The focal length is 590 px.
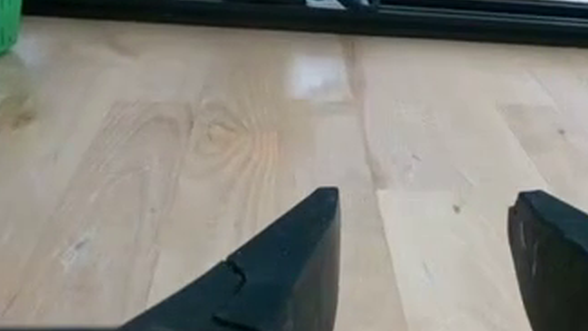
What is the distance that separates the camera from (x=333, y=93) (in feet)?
1.200

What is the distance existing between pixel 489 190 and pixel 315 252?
226mm

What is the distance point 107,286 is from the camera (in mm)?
225

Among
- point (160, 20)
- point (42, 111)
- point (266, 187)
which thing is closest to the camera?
point (266, 187)

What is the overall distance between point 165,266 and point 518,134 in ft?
0.699

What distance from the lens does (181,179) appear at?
11.12 inches

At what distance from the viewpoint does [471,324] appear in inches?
8.41

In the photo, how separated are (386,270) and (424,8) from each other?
0.319 m

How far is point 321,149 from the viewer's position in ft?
1.016

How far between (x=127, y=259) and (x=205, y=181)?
58 millimetres

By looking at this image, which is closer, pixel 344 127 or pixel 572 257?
pixel 572 257

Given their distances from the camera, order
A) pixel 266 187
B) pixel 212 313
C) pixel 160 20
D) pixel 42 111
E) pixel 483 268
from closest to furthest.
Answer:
1. pixel 212 313
2. pixel 483 268
3. pixel 266 187
4. pixel 42 111
5. pixel 160 20

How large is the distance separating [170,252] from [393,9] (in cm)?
29.3

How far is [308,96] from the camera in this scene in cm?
35.9

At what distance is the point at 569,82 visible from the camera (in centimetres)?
40.2

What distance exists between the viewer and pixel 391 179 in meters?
0.290

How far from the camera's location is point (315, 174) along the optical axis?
0.290 meters

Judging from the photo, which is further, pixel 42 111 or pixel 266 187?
pixel 42 111

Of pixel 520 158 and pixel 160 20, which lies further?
pixel 160 20

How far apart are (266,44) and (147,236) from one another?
0.213 metres

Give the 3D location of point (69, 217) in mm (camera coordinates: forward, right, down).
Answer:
(256, -91, 21)

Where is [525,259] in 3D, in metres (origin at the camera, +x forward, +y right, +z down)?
(0.095, 0.038, 0.016)

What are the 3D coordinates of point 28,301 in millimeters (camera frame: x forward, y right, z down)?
(218, -90, 46)
